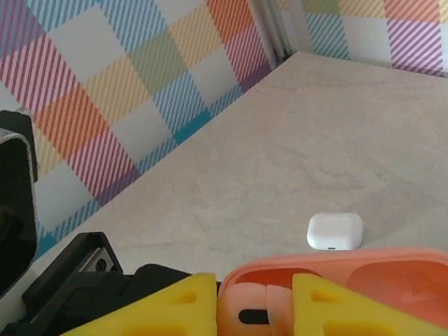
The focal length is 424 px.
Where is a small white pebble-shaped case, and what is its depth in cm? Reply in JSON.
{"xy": [334, 232], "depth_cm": 45.0}
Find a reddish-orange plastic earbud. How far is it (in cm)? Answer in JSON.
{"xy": [254, 312], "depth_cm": 9.0}
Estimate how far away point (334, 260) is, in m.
0.097
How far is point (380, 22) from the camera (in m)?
0.664
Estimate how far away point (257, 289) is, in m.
0.093
